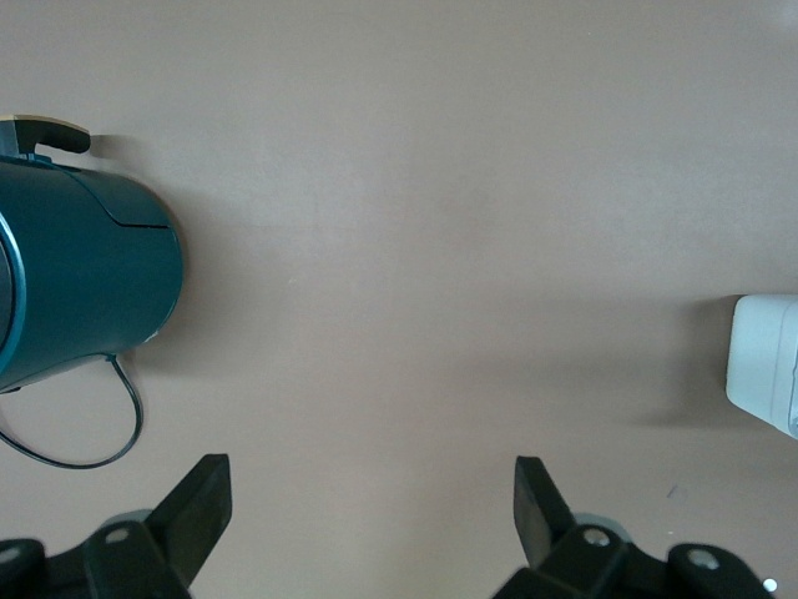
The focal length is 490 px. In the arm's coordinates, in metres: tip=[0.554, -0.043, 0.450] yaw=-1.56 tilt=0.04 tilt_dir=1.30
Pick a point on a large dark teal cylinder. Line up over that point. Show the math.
Large dark teal cylinder: pixel (90, 265)
Spot straight below the gripper: (408, 325)
Offset right in the picture ≈ -0.291 m
Offset up in the picture ≈ 0.081 m
Picture right, in the arm's axes = (cos(yaw), sin(yaw)) = (cos(-1.56), sin(-1.56)) = (0.011, -1.000)
Picture up, in the arm's axes = (-sin(yaw), cos(yaw)) = (1.000, 0.011)
Move = offset right × picture right + offset up × picture up = -0.291 × (0.011, -1.000) + 0.081 × (1.000, 0.011) = (0.078, 0.292) m
New position = tip + move = (0.554, -0.043) + (0.078, 0.292) = (0.632, 0.249) m
Distance to move = √(0.078² + 0.292²) = 0.302 m
Lined up before moving (within 0.02 m)? 0.302 ≥ 0.02, so no
